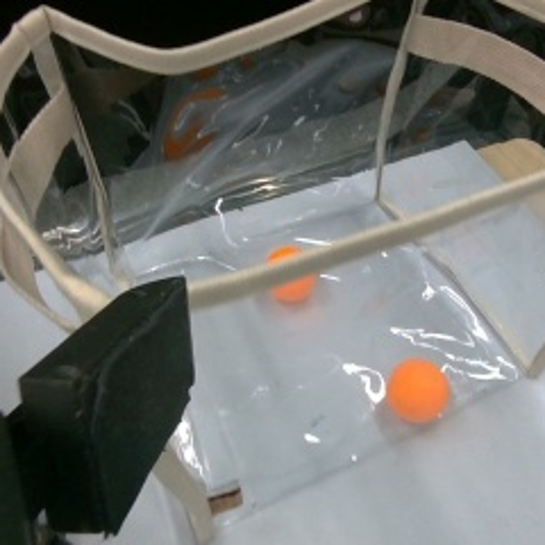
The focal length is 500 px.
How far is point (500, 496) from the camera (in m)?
0.305
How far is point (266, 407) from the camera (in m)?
0.330
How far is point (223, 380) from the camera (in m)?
0.341
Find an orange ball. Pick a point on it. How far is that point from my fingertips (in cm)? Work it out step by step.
Where the fingertips would meet: at (385, 300), depth ≈ 11.2 cm
Orange ball: at (418, 391), depth ≈ 32.1 cm
Ahead = object depth - fingertip depth = 32.1 - 11.2 = 20.9 cm
Right of the fingertips ≈ 3.8 cm
Down from the fingertips ≈ 7.1 cm
Distance = sqrt(ahead^2 + right^2 + down^2) = sqrt(20.9^2 + 3.8^2 + 7.1^2) = 22.4 cm
